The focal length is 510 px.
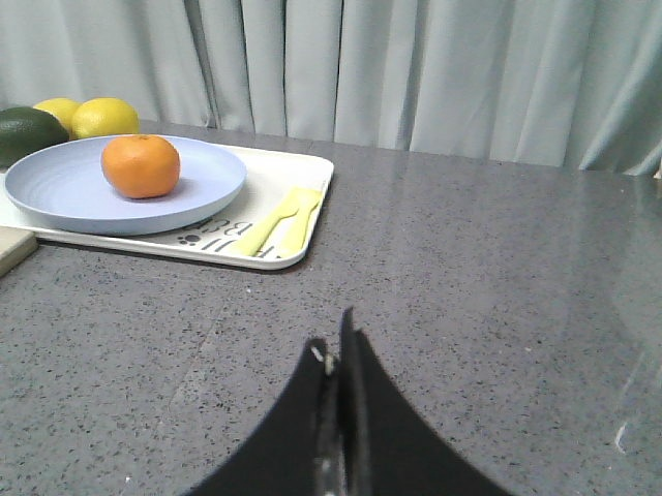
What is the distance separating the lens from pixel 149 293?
388mm

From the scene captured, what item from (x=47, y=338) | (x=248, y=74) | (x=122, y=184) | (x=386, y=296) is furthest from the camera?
(x=248, y=74)

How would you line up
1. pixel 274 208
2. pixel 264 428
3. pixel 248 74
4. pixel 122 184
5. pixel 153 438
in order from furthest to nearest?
pixel 248 74 → pixel 274 208 → pixel 122 184 → pixel 153 438 → pixel 264 428

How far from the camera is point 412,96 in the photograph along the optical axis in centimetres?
72.0

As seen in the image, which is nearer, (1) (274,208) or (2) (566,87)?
(1) (274,208)

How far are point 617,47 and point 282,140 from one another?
45.2 cm

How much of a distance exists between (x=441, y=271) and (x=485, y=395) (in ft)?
0.479

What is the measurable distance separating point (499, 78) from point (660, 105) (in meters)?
0.215

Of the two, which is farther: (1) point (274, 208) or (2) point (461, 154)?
(2) point (461, 154)

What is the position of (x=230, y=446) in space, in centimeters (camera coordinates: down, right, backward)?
(11.4, -5.2, -27.6)

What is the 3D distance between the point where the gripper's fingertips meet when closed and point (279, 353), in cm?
23.1

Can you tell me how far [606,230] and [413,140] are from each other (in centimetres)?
28.9

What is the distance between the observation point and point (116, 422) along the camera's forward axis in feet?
0.936

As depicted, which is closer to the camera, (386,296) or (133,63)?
(386,296)

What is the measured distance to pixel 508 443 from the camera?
0.293 m

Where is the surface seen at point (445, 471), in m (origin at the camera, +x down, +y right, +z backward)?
(0.030, 0.015, -0.065)

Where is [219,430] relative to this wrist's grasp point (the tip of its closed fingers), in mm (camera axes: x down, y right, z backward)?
(76, -63, -168)

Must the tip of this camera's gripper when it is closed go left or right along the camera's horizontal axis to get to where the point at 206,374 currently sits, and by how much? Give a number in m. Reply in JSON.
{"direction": "left", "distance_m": 0.079}

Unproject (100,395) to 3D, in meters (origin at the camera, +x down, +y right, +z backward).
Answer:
(0.093, -0.133, -0.301)

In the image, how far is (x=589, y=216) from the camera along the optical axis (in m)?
0.583

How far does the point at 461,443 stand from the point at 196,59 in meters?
0.619

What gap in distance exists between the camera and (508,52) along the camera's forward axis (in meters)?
0.670

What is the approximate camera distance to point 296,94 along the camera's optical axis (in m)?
0.731

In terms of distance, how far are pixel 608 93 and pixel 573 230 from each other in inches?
9.82

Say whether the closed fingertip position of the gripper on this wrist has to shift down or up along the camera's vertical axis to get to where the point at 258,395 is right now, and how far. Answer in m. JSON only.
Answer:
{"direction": "down", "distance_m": 0.064}

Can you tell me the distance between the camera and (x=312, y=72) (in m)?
0.713

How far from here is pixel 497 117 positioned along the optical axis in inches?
28.02
